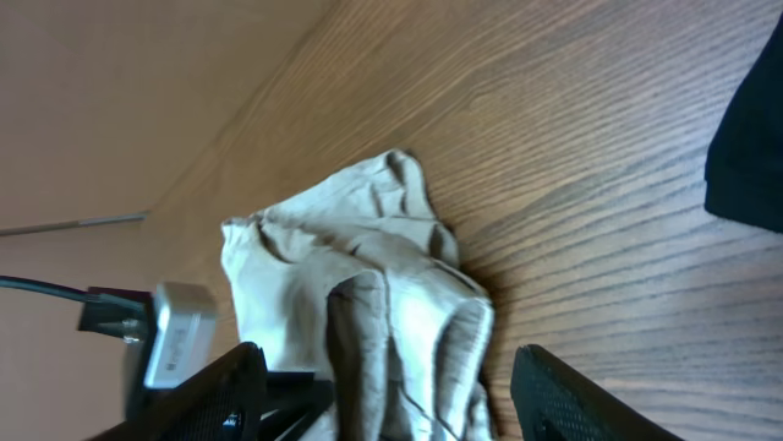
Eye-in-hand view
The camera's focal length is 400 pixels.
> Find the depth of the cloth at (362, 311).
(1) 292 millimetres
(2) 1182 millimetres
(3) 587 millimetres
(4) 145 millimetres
(1)
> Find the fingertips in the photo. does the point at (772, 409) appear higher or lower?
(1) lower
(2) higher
(1)
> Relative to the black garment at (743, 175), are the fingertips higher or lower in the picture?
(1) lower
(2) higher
(1)
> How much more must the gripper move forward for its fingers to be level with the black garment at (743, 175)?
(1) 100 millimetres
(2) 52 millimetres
(1)
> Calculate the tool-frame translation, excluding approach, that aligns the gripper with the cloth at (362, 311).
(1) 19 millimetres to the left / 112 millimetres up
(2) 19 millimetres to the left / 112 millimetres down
(2)
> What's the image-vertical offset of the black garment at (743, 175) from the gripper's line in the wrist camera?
15 millimetres up
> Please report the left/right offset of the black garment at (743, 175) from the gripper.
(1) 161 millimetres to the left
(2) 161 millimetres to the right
(2)
